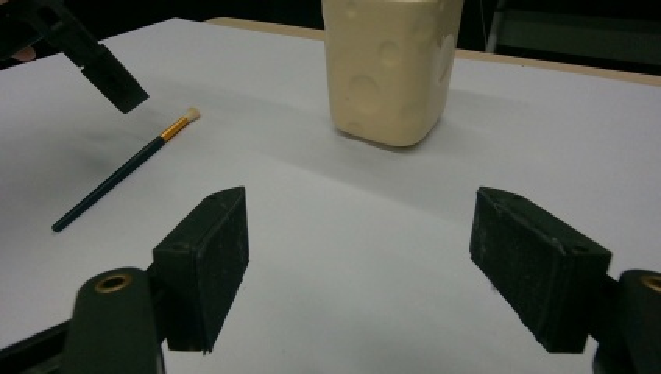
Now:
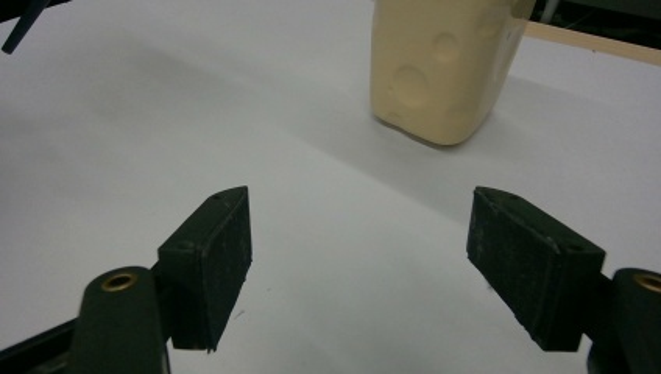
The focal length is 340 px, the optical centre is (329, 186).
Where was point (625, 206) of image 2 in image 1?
[567, 182]
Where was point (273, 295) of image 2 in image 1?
[249, 293]
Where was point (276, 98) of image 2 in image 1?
[242, 123]
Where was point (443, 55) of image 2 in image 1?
[388, 60]
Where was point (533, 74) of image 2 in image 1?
[474, 86]
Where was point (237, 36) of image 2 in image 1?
[202, 76]
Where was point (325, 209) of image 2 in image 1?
[295, 212]
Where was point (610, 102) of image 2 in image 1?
[541, 102]
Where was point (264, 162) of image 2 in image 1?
[233, 178]
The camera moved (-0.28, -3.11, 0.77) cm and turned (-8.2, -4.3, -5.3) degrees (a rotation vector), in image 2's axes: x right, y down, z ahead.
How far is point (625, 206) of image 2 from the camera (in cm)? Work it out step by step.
Same point in image 1: (567, 182)
Lens distortion: small
With the camera's turn undone = (567, 182) rotated by (8.2, 4.3, 5.3) degrees = (611, 156)
Disparity in y = 156 − 206 = -50 px
Pixels from centre = 156 − 186 = -30 px
Depth = (focal length × move down − pixels from centre × move ahead) ÷ disparity = (340 × (-3.11) − (-30) × 0.77) ÷ (-50) = (-1057.4 − (-23.1)) ÷ (-50) = -1034.3 ÷ (-50) = 20.7 cm
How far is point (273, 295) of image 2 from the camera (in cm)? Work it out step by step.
Same point in image 1: (249, 293)
Lens distortion: small
With the camera's turn undone = (249, 293) rotated by (8.2, 4.3, 5.3) degrees = (271, 234)
Disparity in y = 234 − 295 = -61 px
Pixels from centre = 234 − 186 = 48 px
Depth = (focal length × move down − pixels from centre × move ahead) ÷ disparity = (340 × (-3.11) − 48 × 0.77) ÷ (-61) = (-1057.4 − 36.96) ÷ (-61) = -1094.36 ÷ (-61) = 17.9 cm
